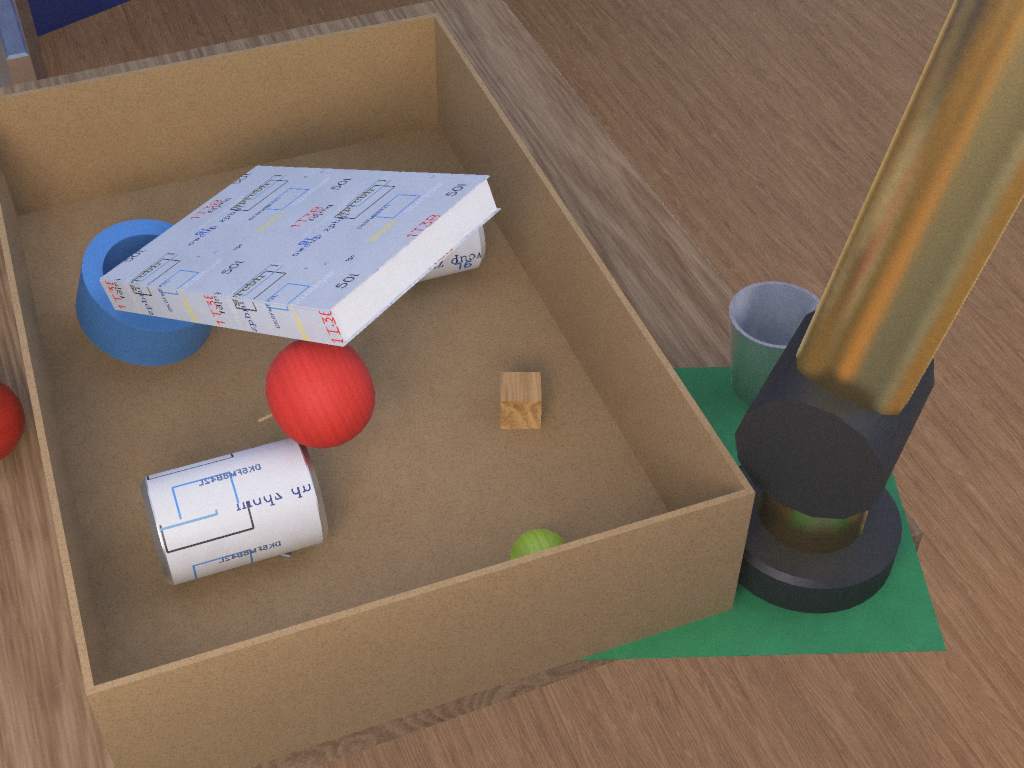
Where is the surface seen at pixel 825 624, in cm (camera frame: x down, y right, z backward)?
(15.9, 20.7, -90.7)

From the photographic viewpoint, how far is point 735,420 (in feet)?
3.407

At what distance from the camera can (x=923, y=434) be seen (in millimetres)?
2287

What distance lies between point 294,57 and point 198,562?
1.672 ft

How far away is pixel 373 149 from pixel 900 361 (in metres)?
0.647

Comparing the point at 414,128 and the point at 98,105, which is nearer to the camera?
the point at 98,105

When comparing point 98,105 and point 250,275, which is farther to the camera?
point 98,105

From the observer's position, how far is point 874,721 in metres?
1.903

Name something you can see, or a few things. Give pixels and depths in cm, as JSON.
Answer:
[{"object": "cup", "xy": [766, 323], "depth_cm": 105.6}, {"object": "book", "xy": [302, 250], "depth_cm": 92.9}]

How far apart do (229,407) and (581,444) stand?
26.9cm

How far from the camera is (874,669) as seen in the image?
1963 millimetres

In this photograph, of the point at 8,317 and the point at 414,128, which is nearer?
the point at 8,317

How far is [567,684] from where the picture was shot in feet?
6.373

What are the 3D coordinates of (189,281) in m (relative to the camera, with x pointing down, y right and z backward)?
(-0.071, -0.222, -0.944)

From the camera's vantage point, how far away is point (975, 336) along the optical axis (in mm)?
2457

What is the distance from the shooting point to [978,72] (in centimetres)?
63.5

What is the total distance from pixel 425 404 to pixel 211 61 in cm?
37.1

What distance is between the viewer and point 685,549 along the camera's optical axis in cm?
84.5
